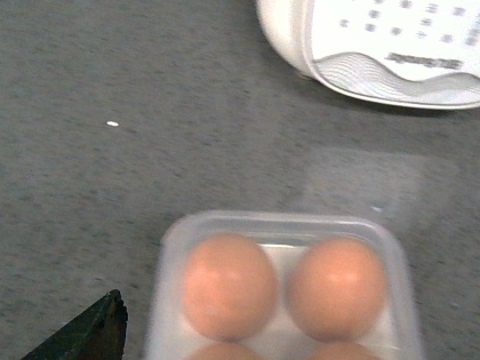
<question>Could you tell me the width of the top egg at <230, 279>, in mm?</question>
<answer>37 mm wide.</answer>
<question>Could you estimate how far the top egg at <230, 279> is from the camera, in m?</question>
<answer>Roughly 0.17 m from the viewpoint.</answer>
